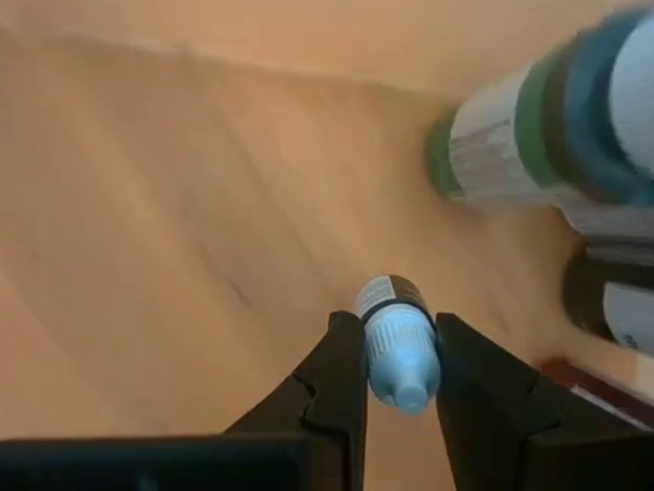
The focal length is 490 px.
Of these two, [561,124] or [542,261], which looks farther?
[542,261]

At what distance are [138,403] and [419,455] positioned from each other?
3.59 inches

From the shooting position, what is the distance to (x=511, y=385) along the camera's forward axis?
0.070m

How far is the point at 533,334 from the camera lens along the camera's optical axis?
0.530ft

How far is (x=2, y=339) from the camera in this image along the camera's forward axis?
143 mm

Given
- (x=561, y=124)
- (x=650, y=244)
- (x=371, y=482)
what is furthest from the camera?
(x=371, y=482)

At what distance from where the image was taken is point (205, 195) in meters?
0.147

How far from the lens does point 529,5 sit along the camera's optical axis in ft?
0.508

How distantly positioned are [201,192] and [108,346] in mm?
53

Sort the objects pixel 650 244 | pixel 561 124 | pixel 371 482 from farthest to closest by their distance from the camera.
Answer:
1. pixel 371 482
2. pixel 650 244
3. pixel 561 124

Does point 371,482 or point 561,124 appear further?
point 371,482

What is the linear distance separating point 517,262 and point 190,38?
0.406ft

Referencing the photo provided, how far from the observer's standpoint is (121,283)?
0.145m

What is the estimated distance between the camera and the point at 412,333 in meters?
0.092

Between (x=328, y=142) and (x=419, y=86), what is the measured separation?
0.034 meters

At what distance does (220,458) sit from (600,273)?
14.4cm

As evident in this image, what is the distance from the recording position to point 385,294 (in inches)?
4.31

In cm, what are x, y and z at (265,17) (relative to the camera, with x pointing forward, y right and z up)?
(14.5, -1.8, 6.8)

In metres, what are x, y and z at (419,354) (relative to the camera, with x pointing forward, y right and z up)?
(0.088, 0.017, -0.020)

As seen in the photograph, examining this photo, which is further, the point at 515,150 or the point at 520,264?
the point at 520,264

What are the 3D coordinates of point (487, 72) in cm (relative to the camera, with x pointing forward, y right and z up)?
(15.4, 5.2, 5.6)

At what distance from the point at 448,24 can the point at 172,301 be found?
4.77 inches

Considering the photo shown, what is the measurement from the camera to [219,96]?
145 mm
